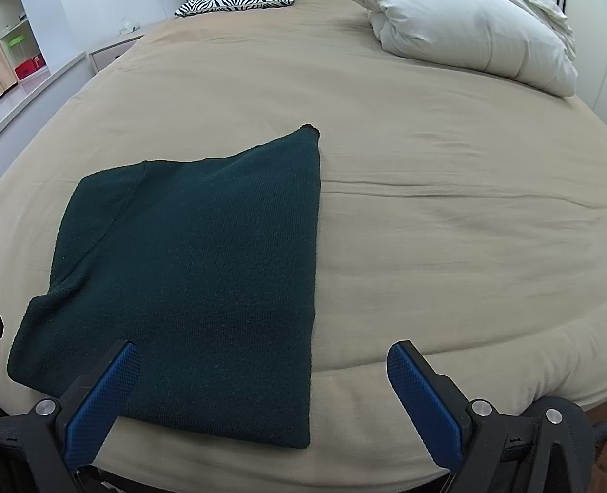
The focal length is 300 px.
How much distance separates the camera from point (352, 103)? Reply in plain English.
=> It's 285 millimetres away.
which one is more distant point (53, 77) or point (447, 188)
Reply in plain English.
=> That would be point (53, 77).
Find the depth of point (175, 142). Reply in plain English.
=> 242 millimetres, roughly.
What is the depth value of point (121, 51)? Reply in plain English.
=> Around 1189 millimetres.
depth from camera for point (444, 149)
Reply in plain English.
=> Roughly 238 millimetres.
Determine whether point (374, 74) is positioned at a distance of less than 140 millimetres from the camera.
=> No.
